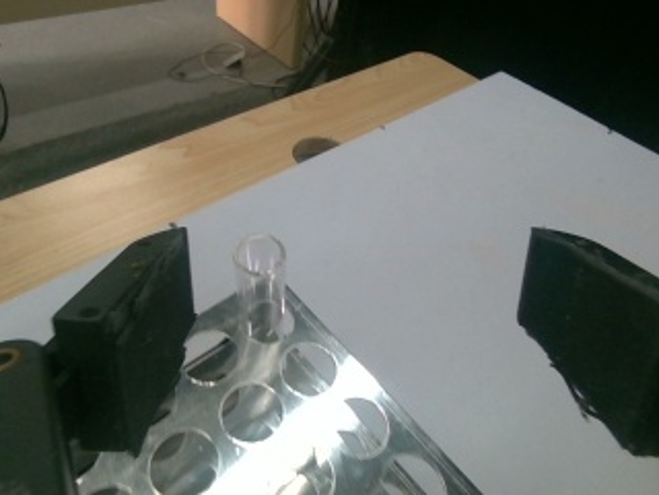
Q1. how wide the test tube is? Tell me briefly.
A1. 14 mm, roughly.

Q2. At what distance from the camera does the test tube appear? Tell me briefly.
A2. Around 128 mm.

